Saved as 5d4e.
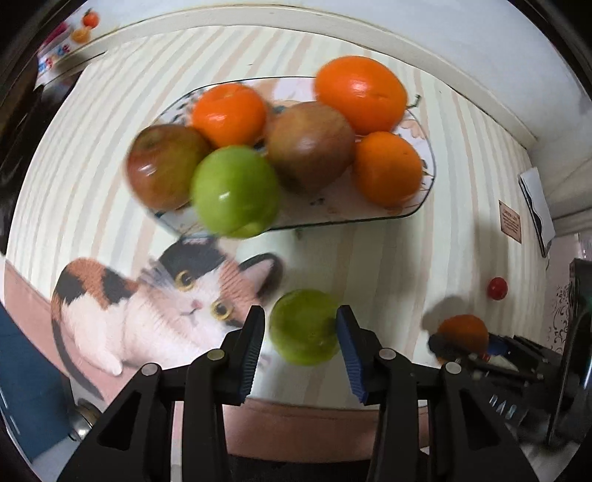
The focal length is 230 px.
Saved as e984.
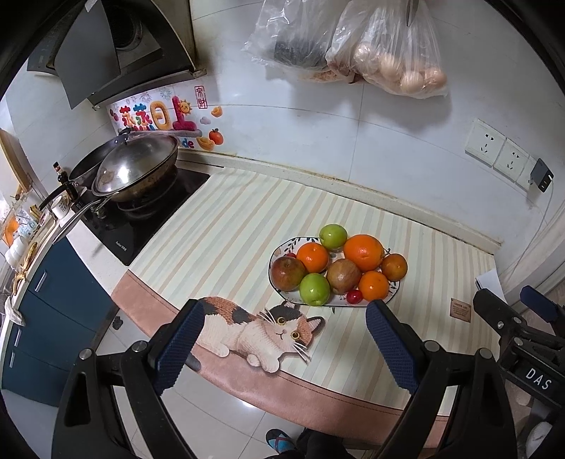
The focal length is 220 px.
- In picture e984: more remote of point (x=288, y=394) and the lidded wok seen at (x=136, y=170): The lidded wok seen at (x=136, y=170)
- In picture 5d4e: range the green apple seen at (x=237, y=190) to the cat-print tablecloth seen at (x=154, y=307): 130 mm
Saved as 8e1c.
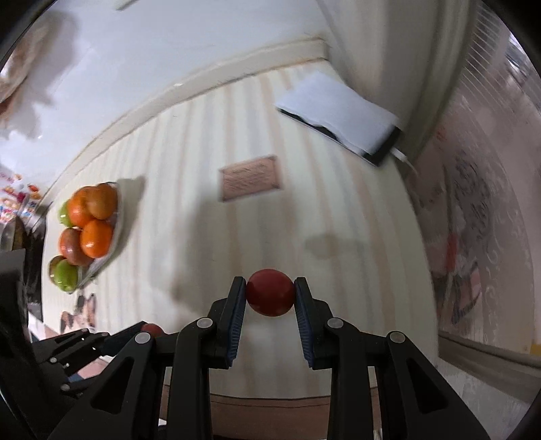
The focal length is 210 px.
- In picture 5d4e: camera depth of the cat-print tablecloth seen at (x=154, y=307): 163 mm
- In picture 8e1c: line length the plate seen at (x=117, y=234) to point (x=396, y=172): 379 mm
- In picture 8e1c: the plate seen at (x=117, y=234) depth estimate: 248 mm
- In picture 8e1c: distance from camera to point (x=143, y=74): 253 mm
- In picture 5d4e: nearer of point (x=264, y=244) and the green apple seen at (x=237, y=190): The green apple seen at (x=237, y=190)
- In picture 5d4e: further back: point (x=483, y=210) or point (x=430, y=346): Point (x=483, y=210)
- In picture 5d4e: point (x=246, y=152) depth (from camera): 121 mm
